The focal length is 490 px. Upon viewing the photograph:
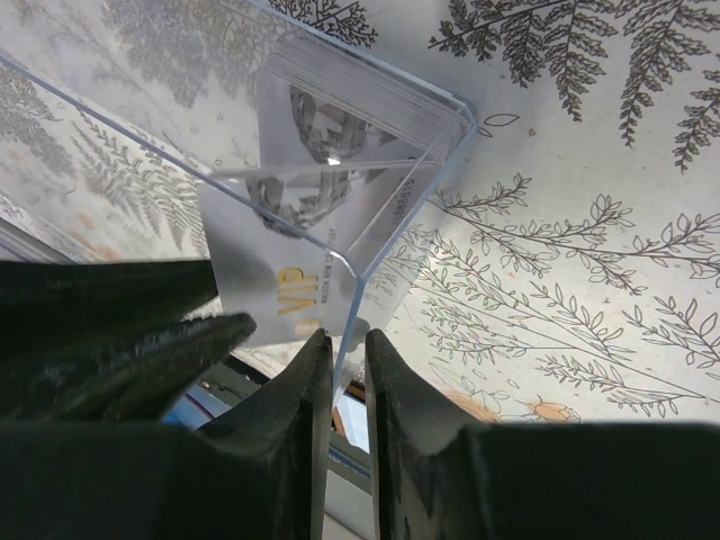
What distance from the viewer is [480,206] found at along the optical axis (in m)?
0.15

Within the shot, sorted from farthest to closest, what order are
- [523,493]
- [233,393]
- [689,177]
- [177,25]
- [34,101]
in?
[233,393], [34,101], [177,25], [689,177], [523,493]

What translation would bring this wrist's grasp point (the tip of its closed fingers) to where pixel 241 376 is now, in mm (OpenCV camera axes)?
(-105, 77, 293)

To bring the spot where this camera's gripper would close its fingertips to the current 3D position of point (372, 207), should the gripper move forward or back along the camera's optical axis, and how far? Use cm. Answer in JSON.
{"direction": "back", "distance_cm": 2.2}

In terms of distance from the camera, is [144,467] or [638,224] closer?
[144,467]

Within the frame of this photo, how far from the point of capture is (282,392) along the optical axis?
95 millimetres

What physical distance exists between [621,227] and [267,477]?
0.12 metres

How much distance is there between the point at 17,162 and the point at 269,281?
345mm

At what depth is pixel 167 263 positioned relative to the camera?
0.418ft

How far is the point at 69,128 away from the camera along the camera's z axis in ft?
0.90

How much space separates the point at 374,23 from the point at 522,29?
0.04 meters

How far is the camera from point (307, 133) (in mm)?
130

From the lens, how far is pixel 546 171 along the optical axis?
0.425ft

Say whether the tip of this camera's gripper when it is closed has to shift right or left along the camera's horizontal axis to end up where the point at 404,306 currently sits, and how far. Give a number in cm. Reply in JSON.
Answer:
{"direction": "right", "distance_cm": 2.3}

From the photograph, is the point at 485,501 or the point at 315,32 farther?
the point at 315,32

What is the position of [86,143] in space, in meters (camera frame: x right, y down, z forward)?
(-0.157, -0.073, 0.276)

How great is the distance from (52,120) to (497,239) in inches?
10.53

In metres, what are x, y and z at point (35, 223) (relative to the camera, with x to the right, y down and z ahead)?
(-0.320, -0.046, 0.472)

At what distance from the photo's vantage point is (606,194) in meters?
0.12

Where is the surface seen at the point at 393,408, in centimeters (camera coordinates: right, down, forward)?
(0.6, 2.5, 8.6)

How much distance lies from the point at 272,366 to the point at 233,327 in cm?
25.5

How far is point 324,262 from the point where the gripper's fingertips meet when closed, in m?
0.03

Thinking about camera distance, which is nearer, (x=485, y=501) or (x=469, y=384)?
(x=485, y=501)

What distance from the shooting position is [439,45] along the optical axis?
0.12 metres

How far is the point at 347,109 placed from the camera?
0.399 feet

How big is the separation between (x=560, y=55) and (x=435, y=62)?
31mm

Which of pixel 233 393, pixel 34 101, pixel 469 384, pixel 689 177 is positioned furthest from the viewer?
pixel 233 393
